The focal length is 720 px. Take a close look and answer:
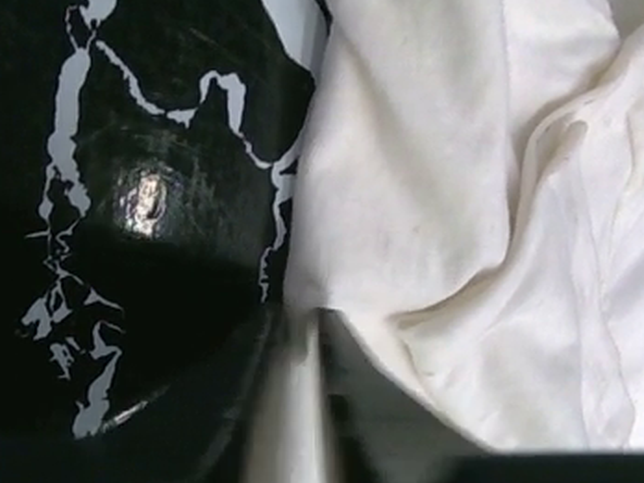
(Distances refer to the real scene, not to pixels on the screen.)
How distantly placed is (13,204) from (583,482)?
9.2cm

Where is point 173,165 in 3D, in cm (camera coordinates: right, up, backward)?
(-2.6, 1.3, -12.5)

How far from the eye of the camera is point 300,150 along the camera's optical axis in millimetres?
143

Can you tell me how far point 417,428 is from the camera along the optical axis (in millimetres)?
87

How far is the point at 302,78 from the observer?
140 mm

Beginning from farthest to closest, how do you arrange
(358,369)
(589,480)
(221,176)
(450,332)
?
(450,332) > (221,176) > (358,369) > (589,480)

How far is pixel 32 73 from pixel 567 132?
0.466ft

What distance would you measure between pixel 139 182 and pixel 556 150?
11.8 centimetres

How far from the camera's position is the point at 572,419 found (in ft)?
0.712

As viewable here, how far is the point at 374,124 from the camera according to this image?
0.470 ft

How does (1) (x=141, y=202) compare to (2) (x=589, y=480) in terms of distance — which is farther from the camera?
(1) (x=141, y=202)

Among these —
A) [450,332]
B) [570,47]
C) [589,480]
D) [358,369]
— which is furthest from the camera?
[570,47]

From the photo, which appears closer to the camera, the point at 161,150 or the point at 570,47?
the point at 161,150

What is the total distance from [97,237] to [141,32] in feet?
0.112

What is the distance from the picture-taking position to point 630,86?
209 millimetres

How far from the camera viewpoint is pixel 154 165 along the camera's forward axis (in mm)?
122

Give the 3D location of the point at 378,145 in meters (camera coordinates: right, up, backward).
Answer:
(0.011, 0.019, -0.145)

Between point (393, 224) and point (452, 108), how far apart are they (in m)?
0.027

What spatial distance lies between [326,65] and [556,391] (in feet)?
0.399

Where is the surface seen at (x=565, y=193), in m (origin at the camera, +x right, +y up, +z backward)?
(0.066, 0.013, -0.197)

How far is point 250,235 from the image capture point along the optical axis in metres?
0.143

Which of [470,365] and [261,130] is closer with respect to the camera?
[261,130]

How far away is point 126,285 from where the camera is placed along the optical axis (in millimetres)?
126
